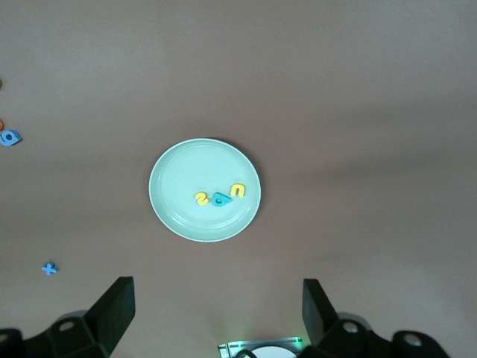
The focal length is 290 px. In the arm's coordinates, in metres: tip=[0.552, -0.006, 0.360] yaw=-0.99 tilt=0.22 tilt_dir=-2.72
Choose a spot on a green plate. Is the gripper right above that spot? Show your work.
Green plate: at (179, 202)
Going straight down, the gripper lands at: (238, 150)
Gap right in the picture ≈ -0.114 m
Gap up in the picture ≈ -0.105 m
Picture right, in the arm's axes = (cos(yaw), sin(yaw)) = (cos(-0.99), sin(-0.99)) = (0.549, -0.836)
Picture up, in the arm's axes = (-sin(yaw), cos(yaw)) = (0.836, 0.549)
Move = gap right × picture right + gap up × picture up = -0.114 × (0.549, -0.836) + (-0.105) × (0.836, 0.549) = (-0.150, 0.038) m
Goal = tip + move = (0.552, -0.006) + (-0.150, 0.038) = (0.402, 0.032) m
Length of the move = √((-0.150)² + 0.038²) = 0.155 m
Lined up (within 0.02 m)? 0.155 ≥ 0.02, so no
